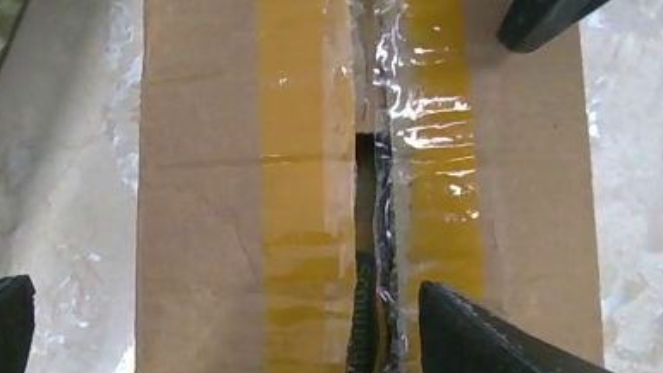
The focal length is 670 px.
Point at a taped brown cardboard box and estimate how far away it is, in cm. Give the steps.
Location: (308, 33)
Edges: (139, 244), (595, 244)
Apparent span = 595 - 139 = 456 px
Actual span ~ 11.3 cm
Depth = focal length * actual span / apparent span = 670 * 11.3 / 456 = 16.6 cm
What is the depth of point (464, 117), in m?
0.165
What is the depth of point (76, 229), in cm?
30.8
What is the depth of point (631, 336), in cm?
29.9
